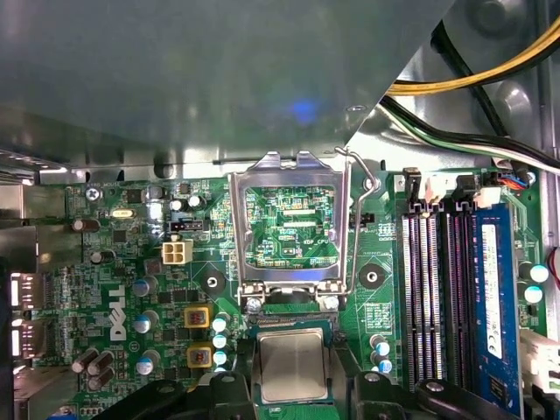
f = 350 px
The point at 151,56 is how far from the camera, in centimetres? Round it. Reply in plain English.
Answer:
Measured from the camera, the point at 151,56 is 6 centimetres away.
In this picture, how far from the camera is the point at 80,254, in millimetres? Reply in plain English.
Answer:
From where the picture was taken, the point at 80,254 is about 166 millimetres away.
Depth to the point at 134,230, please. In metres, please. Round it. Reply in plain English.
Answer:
The point at 134,230 has a depth from the camera of 0.16 metres.
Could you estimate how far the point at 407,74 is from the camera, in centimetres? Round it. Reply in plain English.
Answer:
From where the picture was taken, the point at 407,74 is about 17 centimetres away.
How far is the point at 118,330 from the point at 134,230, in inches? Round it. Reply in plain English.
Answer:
Between the point at 118,330 and the point at 134,230, the distance is 2 inches.
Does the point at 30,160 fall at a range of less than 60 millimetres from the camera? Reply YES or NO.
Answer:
NO
